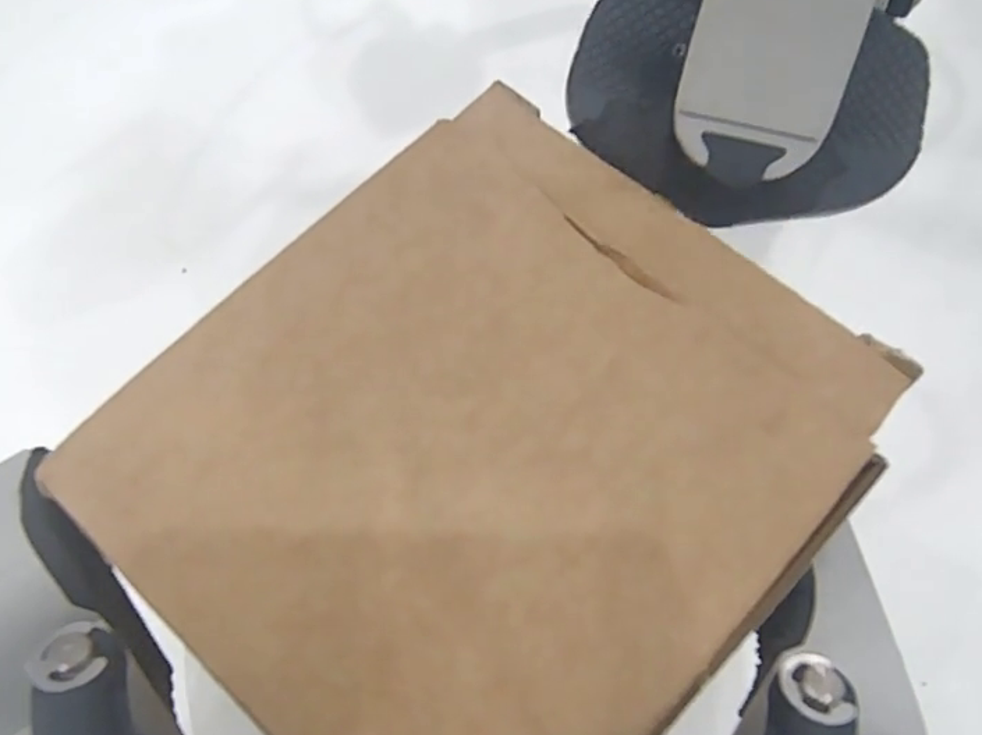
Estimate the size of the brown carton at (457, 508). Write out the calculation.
True size ≈ 9.5 cm
Endpoints: (248, 711), (727, 249)
Size in pixels = √((727 − 248)² + (711 − 249)²) = 665 px
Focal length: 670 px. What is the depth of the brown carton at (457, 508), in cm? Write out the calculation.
Depth = focal length × true size / size in pixels = 670 × 9.5 / 665 = 9.6 cm
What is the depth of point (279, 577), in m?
0.084
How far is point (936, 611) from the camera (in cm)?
16.3
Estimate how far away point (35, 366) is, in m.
0.184
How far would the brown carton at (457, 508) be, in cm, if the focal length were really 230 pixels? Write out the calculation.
Depth = focal length × true size / size in pixels = 230 × 9.5 / 665 = 3.3 cm
